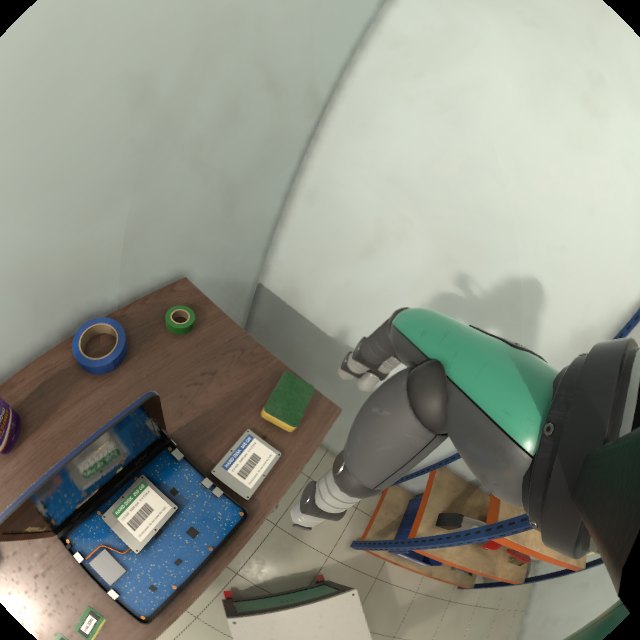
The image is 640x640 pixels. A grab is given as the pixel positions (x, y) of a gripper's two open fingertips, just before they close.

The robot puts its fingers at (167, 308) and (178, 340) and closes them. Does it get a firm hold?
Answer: Yes

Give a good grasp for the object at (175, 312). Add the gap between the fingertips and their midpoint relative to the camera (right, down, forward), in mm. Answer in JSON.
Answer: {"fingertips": [[160, 321], [199, 322]], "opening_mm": 82, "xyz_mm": [-285, 4, 471]}

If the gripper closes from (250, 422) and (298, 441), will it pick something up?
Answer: No

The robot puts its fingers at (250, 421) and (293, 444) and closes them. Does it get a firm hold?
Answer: No

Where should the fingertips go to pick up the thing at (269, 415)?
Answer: [[266, 391], [307, 414]]

